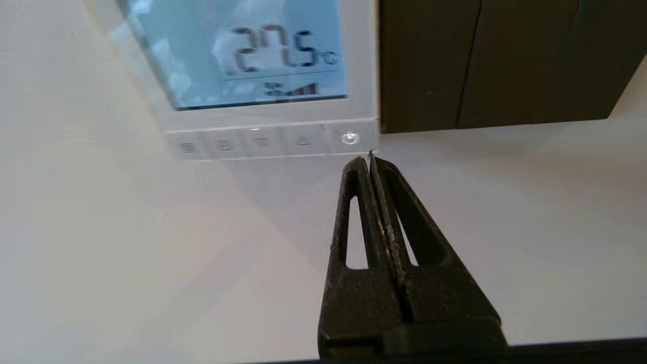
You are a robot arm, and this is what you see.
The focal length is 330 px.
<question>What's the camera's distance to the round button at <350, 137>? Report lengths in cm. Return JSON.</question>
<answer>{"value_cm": 12}</answer>
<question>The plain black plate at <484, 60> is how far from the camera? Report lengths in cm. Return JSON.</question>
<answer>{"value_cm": 10}</answer>
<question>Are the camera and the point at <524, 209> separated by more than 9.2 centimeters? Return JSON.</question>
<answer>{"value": true}</answer>
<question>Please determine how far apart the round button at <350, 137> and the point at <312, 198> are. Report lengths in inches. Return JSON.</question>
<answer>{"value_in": 2}</answer>
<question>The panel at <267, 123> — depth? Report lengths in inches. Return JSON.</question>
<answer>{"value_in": 5}</answer>
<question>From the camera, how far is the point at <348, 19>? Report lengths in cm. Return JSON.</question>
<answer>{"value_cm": 9}</answer>
